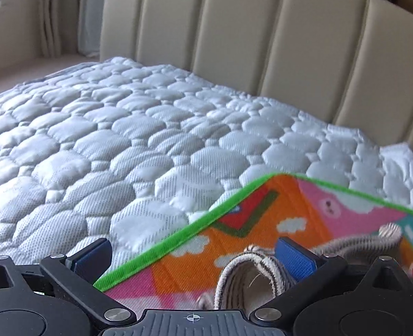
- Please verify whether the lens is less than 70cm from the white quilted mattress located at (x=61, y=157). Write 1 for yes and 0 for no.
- 1
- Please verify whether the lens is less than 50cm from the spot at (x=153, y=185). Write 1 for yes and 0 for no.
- 1
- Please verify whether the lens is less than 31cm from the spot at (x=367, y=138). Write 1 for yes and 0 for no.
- 0
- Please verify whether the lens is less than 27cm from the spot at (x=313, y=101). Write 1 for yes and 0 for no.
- 0
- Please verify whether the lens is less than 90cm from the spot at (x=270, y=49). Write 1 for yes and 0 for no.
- 1
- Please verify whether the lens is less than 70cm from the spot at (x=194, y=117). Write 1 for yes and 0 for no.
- 1
